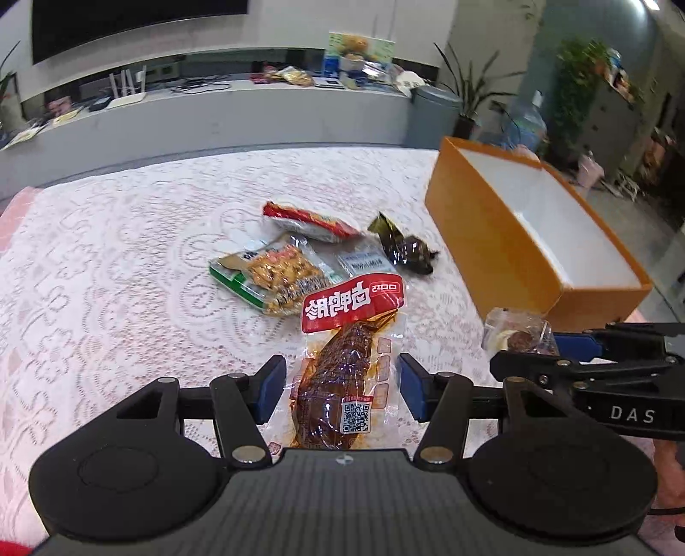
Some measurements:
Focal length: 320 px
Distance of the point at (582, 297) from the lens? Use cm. about 22.7 cm
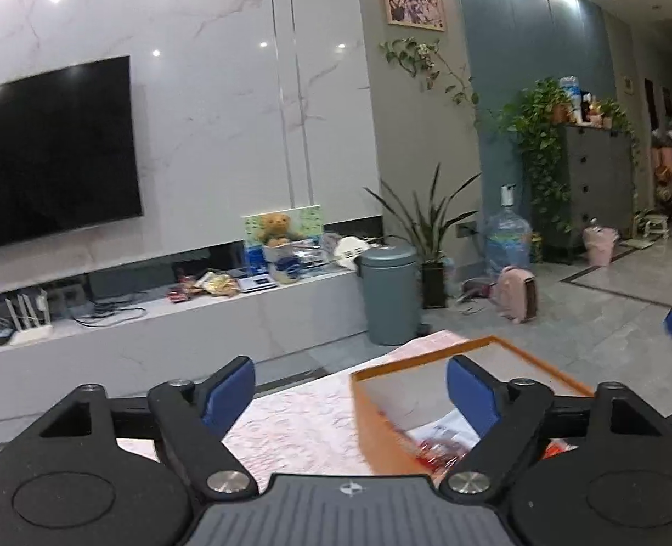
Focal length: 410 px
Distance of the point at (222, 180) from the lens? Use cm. about 171.9 cm
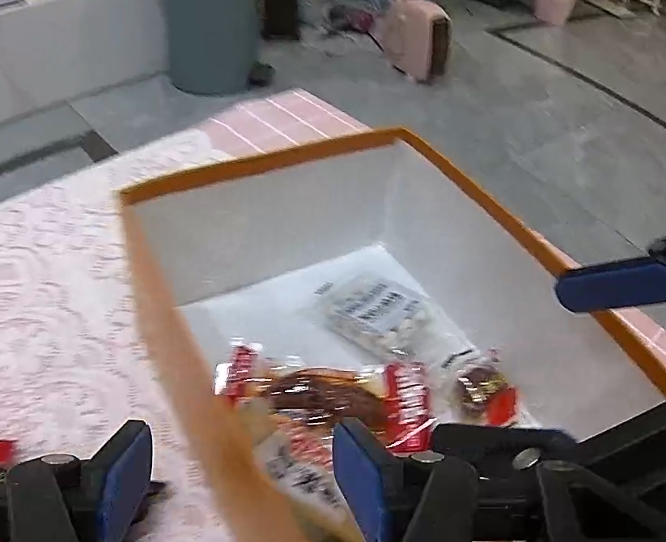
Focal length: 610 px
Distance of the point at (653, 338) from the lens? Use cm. about 46.1 cm
